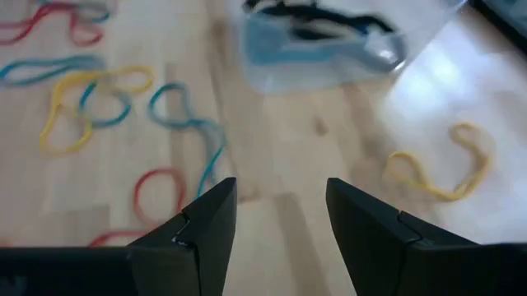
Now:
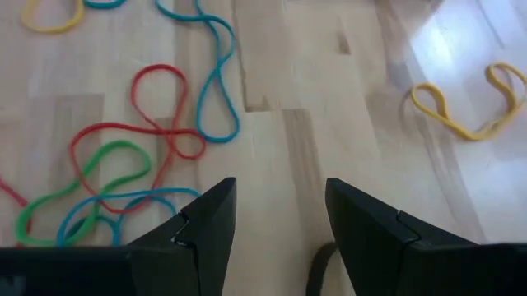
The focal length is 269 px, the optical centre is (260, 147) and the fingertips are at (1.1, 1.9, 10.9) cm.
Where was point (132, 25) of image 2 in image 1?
[134, 136]
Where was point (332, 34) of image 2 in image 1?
[310, 118]
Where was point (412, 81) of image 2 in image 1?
[388, 152]
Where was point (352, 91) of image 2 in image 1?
[334, 167]
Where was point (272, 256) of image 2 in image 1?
out of view
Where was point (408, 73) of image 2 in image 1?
[383, 144]
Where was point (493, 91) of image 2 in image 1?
[461, 150]
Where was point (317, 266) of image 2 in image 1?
out of view
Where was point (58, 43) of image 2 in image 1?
[70, 160]
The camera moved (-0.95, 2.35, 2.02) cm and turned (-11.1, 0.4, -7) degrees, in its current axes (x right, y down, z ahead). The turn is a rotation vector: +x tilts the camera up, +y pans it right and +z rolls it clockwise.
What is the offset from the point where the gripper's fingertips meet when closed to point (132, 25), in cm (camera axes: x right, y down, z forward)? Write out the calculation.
Match in image 1: (134, 136)
Lens distortion: small
Corrected for the turn = (134, 136) rotated by (11.1, -0.4, 7) degrees = (133, 66)
Disparity in y = 66 − 25 = 41 px
Pixels from centre = 66 − 147 = -81 px
Depth = (focal length × move down − pixels from centre × move ahead) / disparity = (269 × 2.35 − (-81) × 2.02) / 41 = (632.15 − (-163.62)) / 41 = 795.77 / 41 = 19.4 cm
Right of the camera = (x − centre x) × depth / focal length = (132 − 260) × 19.4 / 269 = -9.2 cm
Down from the camera = (y − centre y) × depth / focal length = (25 − 147) × 19.4 / 269 = -8.8 cm
Offset = (right, down, depth) − fingertips = (-9.2, -8.8, 19.4) − (1.1, 1.9, 10.9) = (-10.3, -10.7, 8.5) cm
Between the fingers? no
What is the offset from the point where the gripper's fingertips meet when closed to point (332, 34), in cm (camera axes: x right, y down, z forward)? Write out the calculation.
Match in image 1: (310, 118)
Lens distortion: small
Corrected for the turn = (310, 118) rotated by (11.1, -0.4, 7) degrees = (316, 70)
Disparity in y = 70 − 34 = 36 px
Pixels from centre = 70 − 147 = -77 px
Depth = (focal length × move down − pixels from centre × move ahead) / disparity = (269 × 2.35 − (-77) × 2.02) / 36 = (632.15 − (-155.54)) / 36 = 787.69 / 36 = 21.9 cm
Right of the camera ≈ 5.9 cm
Down from the camera ≈ -9.4 cm
Offset = (right, down, depth) − fingertips = (5.9, -9.4, 21.9) − (1.1, 1.9, 10.9) = (4.8, -11.3, 11.0) cm
Between the fingers? no
